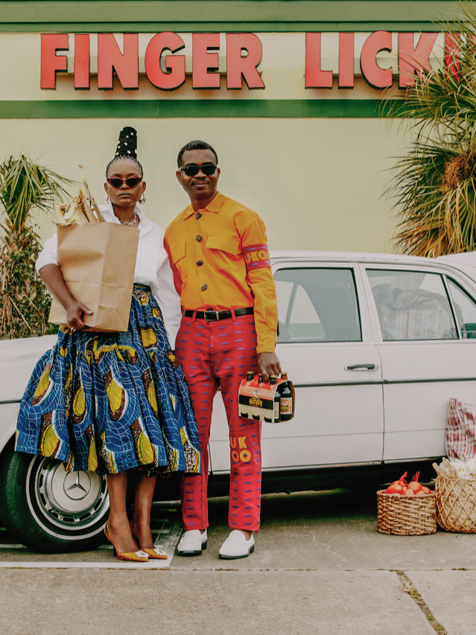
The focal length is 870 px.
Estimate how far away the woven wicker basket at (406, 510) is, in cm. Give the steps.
Edges: (377, 513), (436, 513)
Real size: about 32.4 cm
Apparent size = 436 - 377 = 59 px
Distance from the camera = focal length * real size / apparent size = 870 * 32.4 / 59 = 477.8 cm
